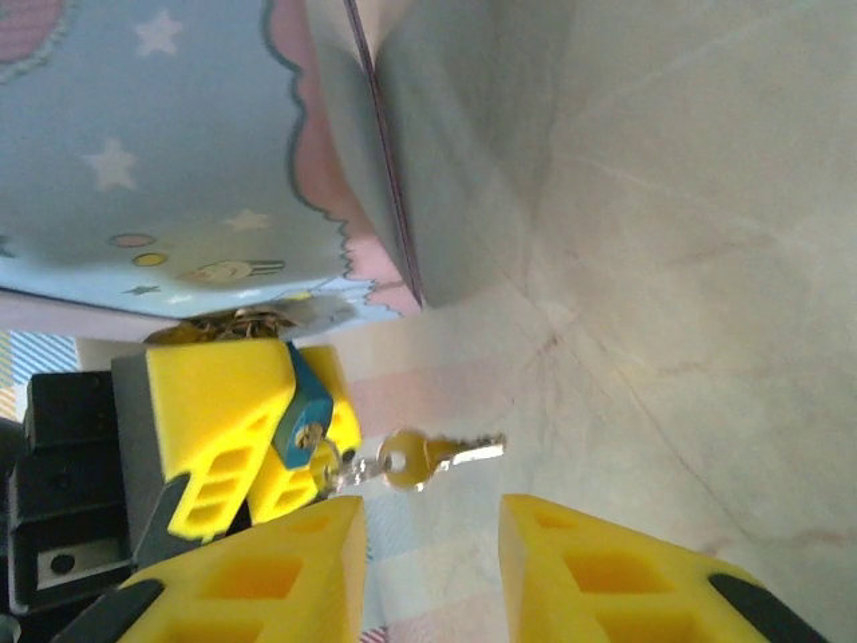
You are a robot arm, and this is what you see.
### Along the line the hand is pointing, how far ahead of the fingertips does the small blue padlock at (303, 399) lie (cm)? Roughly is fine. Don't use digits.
four centimetres

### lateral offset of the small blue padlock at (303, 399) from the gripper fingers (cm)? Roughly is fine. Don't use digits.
left three centimetres

